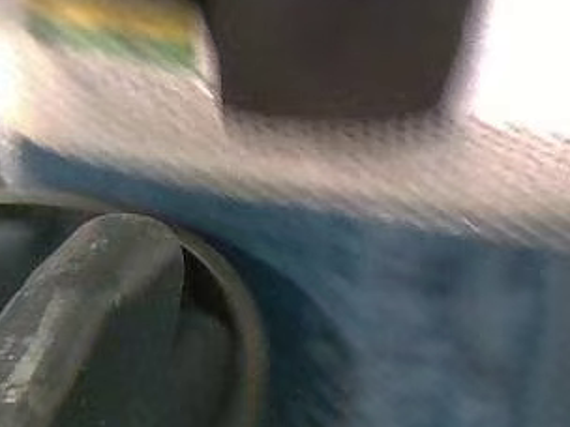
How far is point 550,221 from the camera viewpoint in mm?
343

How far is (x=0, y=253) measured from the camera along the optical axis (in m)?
0.353

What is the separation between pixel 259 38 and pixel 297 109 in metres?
0.038

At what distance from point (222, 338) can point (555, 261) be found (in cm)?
16.4

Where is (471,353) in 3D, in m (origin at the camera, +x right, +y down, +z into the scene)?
(0.100, 0.075, 0.400)

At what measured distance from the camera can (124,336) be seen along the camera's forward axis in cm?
7.7

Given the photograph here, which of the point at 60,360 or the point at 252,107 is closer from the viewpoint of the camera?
the point at 60,360

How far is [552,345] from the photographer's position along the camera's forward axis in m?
0.389

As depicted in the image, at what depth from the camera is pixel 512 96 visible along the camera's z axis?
30.5 centimetres

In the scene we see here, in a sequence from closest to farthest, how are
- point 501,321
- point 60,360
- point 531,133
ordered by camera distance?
point 60,360, point 531,133, point 501,321

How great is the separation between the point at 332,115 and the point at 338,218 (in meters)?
0.061

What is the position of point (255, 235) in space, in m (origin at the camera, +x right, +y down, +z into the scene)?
(-0.014, 0.011, 0.395)

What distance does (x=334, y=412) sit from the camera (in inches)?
17.19

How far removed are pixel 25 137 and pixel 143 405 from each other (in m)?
0.366

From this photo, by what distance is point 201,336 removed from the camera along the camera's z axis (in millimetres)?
343

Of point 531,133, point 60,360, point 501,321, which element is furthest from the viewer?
point 501,321

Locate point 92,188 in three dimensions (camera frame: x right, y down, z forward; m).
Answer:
(-0.103, -0.014, 0.422)

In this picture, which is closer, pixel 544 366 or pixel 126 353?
pixel 126 353

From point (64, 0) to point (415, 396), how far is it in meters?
0.271

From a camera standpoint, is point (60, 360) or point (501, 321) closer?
point (60, 360)

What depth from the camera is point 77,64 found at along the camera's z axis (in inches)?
14.29

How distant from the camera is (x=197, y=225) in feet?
1.328

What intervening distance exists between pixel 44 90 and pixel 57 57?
2.6 centimetres
